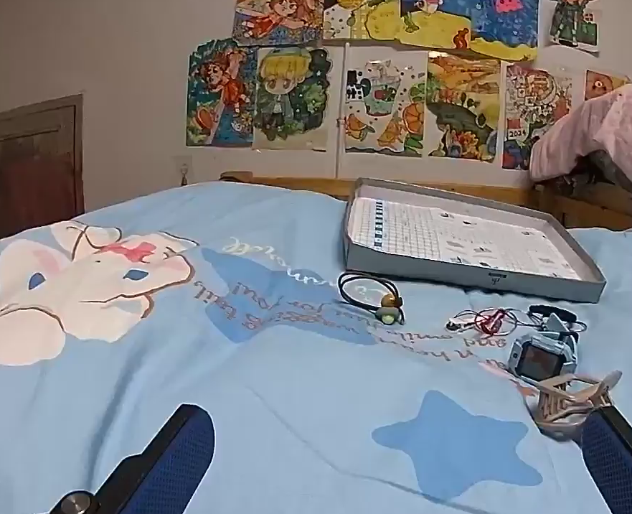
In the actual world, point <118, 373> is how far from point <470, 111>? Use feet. About 4.7 feet
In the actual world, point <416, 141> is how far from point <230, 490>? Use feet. About 4.5 feet
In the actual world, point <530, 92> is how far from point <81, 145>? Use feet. About 5.5 feet
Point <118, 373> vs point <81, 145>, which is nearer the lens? Point <118, 373>
